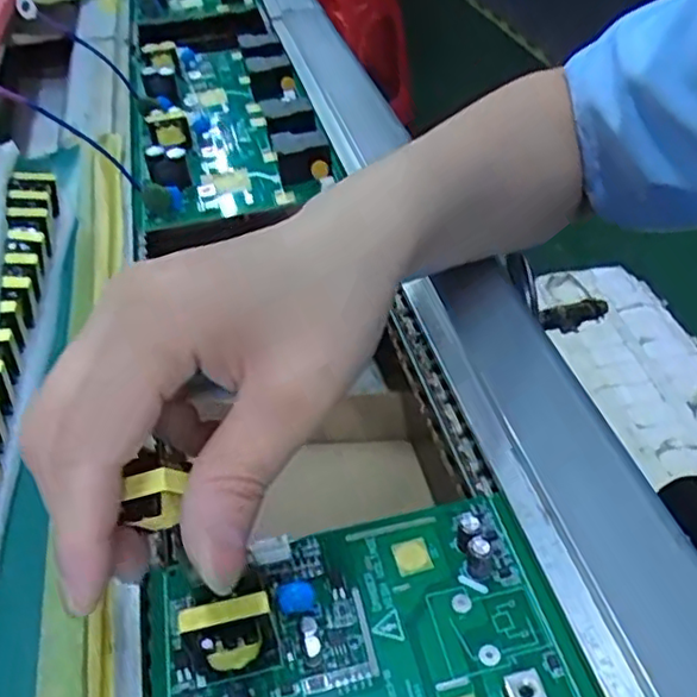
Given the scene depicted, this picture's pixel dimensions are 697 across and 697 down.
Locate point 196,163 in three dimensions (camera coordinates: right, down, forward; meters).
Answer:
(-0.094, -0.114, 0.449)

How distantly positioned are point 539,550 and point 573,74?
0.754 ft

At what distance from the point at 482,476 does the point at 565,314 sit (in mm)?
259

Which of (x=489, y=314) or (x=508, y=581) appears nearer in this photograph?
(x=508, y=581)

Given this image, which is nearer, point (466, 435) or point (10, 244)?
point (466, 435)

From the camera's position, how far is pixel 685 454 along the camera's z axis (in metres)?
0.855

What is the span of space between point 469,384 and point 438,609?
3.87 inches

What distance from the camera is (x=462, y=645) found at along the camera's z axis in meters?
0.217

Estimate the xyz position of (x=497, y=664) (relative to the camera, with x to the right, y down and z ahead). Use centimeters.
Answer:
(4.4, 9.3, 21.2)

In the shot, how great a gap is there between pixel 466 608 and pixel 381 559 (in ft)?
0.105

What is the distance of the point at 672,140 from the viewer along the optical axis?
0.291 m

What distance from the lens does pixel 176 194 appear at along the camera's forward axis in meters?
0.416

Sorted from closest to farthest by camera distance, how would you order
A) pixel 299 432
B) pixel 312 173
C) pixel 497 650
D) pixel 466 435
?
1. pixel 299 432
2. pixel 497 650
3. pixel 466 435
4. pixel 312 173

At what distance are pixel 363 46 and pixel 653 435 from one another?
4.759 feet

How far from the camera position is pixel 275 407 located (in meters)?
0.187

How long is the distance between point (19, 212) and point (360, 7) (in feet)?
5.685

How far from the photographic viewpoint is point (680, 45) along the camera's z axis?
0.912 ft

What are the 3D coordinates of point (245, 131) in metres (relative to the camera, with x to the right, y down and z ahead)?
(-0.070, -0.148, 0.495)

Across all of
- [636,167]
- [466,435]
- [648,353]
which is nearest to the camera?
[466,435]

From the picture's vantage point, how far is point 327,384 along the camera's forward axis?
0.194 m

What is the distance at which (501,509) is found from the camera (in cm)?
25.3

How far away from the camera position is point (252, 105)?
515mm

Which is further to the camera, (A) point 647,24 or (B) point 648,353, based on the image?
(B) point 648,353
